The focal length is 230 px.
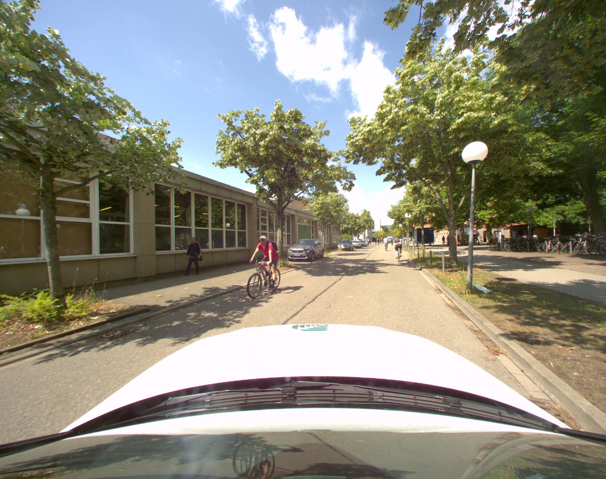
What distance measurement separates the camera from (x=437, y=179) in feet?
41.8

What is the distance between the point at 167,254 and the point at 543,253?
873 inches

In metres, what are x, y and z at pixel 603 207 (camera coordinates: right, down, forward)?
(34.07, -3.50, 26.07)

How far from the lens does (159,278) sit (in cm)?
934

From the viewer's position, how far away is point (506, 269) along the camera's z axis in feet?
30.1

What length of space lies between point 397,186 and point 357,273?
258 inches

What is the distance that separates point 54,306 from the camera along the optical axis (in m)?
4.30

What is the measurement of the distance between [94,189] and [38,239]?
2138 millimetres

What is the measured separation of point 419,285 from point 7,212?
1190cm

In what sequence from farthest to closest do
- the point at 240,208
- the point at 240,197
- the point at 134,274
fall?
the point at 240,208
the point at 240,197
the point at 134,274

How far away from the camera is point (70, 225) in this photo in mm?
7292

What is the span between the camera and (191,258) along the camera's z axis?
1048 cm

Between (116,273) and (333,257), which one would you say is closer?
(116,273)

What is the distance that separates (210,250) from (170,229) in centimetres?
251

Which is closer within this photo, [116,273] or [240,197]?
[116,273]

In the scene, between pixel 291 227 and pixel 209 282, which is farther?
pixel 291 227

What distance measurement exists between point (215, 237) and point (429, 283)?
1219 centimetres

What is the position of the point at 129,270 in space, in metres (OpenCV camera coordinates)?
(-6.77, 1.23, 8.65)

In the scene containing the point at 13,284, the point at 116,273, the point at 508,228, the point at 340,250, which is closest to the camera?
the point at 13,284

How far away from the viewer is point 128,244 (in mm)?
8972

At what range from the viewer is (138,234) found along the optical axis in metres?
8.84

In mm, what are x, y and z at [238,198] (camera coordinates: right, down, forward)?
(-4364, -2485, 14461)

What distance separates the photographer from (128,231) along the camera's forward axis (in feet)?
29.3
